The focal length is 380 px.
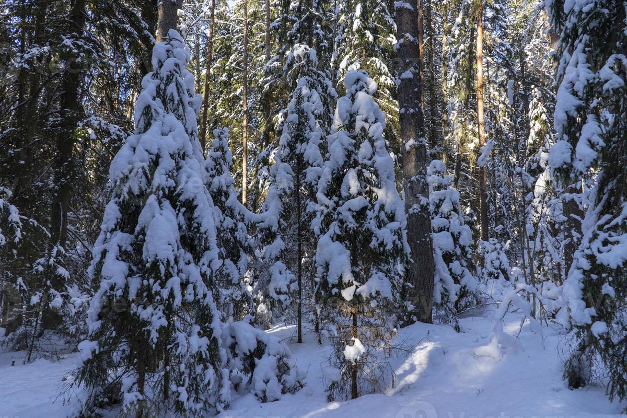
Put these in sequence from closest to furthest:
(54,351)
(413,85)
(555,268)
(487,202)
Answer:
(413,85) → (54,351) → (555,268) → (487,202)

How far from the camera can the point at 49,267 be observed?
861cm

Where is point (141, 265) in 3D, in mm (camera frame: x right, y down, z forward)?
(-2246, 732, 5027)

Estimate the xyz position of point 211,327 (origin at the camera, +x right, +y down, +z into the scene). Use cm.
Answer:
(-143, 167, 542)

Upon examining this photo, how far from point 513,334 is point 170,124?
7.06 metres

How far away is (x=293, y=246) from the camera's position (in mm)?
10637

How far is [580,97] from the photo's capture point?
4.18 metres

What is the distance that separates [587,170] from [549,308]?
377 cm

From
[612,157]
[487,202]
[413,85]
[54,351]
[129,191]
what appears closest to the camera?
[612,157]

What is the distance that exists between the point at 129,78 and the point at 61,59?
1495 millimetres

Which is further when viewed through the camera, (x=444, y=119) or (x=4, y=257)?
(x=444, y=119)

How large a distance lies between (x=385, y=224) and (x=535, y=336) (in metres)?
3.53

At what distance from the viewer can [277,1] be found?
17.8m

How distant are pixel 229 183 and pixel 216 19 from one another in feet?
44.3

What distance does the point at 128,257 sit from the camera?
5.08m

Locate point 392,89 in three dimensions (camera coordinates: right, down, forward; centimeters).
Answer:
(312, -474, 1504)

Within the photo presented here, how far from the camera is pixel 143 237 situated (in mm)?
5003

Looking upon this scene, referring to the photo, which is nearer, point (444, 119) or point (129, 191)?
point (129, 191)

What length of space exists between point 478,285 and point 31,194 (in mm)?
12946

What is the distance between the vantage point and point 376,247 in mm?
5511

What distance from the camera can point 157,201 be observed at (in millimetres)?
5043

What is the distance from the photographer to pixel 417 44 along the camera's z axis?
312 inches

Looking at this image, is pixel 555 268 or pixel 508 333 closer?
pixel 508 333
